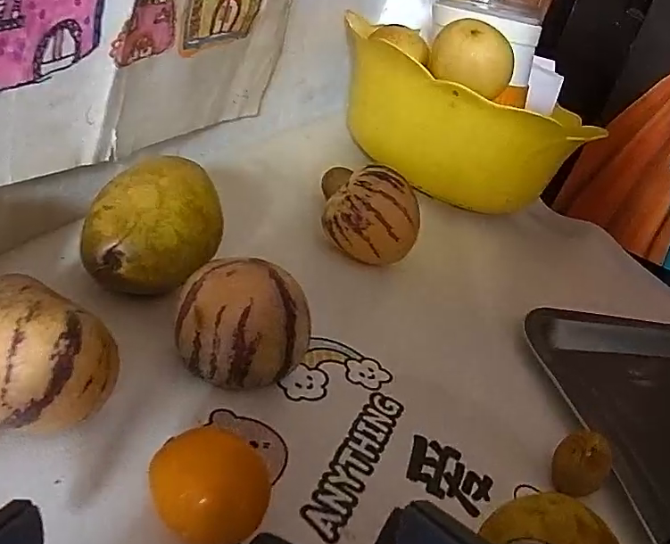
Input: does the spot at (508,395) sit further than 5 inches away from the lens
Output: Yes
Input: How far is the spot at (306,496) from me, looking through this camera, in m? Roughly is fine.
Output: 0.21 metres
